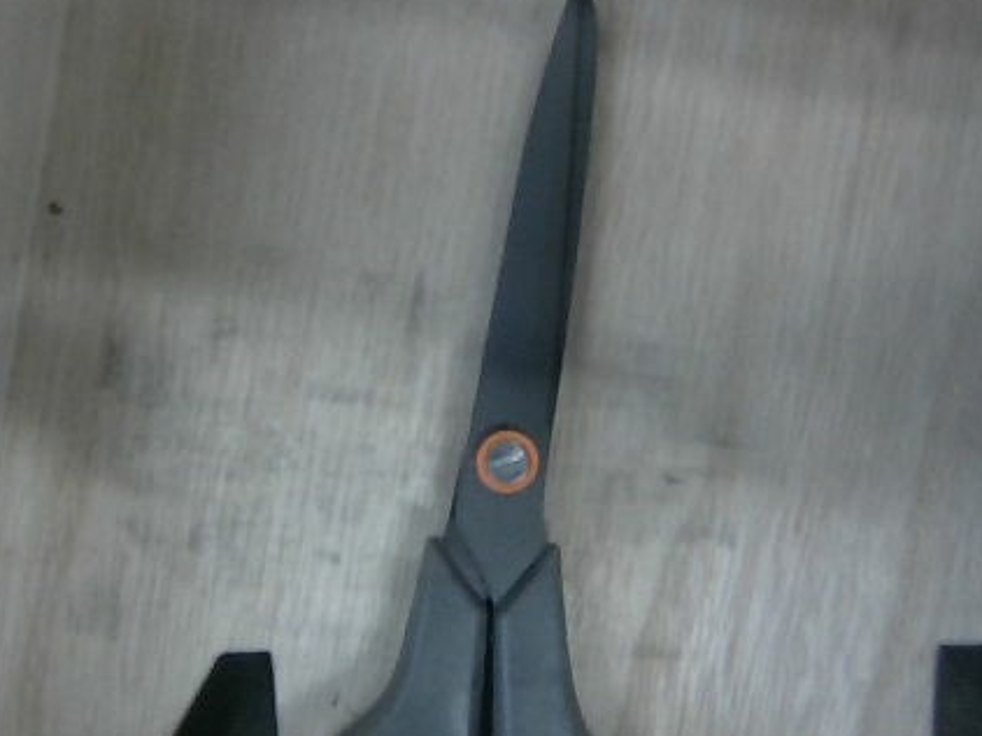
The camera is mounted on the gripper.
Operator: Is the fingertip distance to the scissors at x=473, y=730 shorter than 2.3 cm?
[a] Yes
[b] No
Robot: b
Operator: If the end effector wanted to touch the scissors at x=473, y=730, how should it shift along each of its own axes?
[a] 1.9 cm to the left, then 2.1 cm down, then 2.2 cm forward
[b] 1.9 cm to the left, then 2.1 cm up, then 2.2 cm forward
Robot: a
